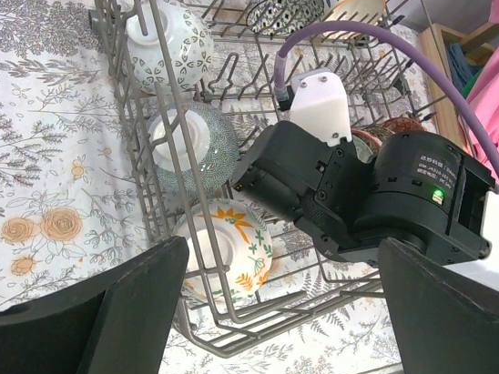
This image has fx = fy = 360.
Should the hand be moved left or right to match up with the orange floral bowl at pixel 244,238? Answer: left
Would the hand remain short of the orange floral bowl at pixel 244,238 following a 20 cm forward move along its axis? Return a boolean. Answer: False
